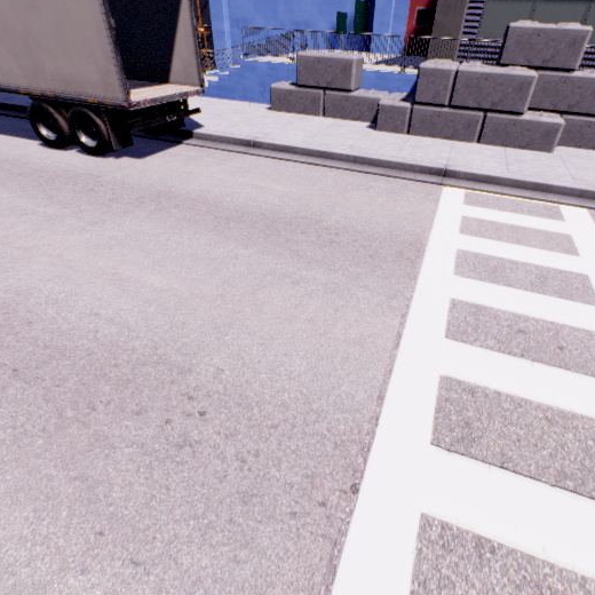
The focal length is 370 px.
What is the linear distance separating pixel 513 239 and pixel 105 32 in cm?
849

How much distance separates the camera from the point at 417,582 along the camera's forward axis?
2.33 m

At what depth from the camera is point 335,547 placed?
2.50m

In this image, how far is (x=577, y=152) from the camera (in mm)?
9474

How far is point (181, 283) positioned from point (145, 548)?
3.07m

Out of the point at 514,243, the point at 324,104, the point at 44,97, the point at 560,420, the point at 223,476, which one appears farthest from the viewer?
the point at 324,104

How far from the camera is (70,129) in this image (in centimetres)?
890

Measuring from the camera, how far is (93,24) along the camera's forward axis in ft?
23.5

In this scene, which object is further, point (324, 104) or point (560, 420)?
point (324, 104)

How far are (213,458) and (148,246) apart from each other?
12.2 feet

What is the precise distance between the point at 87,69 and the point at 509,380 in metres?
9.52

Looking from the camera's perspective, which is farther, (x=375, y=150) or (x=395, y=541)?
(x=375, y=150)

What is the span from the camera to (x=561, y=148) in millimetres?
9824

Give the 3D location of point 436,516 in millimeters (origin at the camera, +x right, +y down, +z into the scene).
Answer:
(1009, 1574, 2624)

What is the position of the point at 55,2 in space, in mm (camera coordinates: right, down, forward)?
(-4634, -5691, 7223)

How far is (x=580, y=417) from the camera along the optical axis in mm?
3241

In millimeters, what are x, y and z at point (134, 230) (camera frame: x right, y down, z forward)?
(-2616, -1096, 6101)

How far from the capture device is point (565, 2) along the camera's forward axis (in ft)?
33.5

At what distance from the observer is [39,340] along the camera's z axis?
4093mm

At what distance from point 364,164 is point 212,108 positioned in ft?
23.4

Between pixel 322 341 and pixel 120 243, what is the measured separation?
3.67 meters

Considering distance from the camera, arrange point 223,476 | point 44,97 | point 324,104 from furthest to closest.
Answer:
point 324,104 > point 44,97 > point 223,476
